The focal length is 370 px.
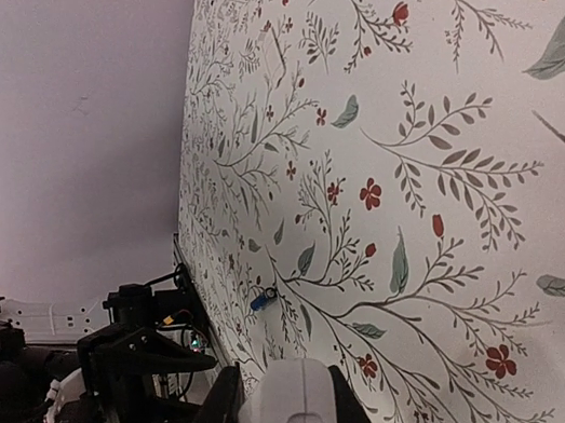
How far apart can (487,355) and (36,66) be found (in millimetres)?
784

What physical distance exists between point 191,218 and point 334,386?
21.82 inches

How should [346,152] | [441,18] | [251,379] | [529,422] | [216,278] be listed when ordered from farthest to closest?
[216,278], [251,379], [346,152], [441,18], [529,422]

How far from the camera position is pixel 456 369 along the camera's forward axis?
0.136m

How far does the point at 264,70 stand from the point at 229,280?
0.786ft

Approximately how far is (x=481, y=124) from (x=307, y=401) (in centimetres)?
11.4

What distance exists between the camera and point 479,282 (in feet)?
0.419

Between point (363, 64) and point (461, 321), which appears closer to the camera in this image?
point (461, 321)

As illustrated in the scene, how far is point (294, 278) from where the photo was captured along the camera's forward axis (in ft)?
0.896

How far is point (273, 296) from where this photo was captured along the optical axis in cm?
30.4

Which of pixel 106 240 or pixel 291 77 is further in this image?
pixel 106 240

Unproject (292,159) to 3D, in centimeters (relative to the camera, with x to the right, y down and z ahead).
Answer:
(0.7, -3.8, 26.7)

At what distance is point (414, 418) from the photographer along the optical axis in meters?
0.157

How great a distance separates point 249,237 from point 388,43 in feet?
0.778

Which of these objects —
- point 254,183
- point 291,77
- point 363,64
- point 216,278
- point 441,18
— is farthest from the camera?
point 216,278

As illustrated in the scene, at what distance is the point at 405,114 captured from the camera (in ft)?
0.527

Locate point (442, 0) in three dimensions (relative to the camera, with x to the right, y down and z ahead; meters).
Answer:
(0.070, -0.090, 0.131)

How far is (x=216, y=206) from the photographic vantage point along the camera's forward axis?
46.4 cm

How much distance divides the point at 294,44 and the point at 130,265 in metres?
0.685

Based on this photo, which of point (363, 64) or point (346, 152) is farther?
point (346, 152)

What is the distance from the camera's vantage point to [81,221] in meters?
0.706

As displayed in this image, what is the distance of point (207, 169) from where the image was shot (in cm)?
49.5

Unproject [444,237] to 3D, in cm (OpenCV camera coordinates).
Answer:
(6.8, 1.2, 14.4)
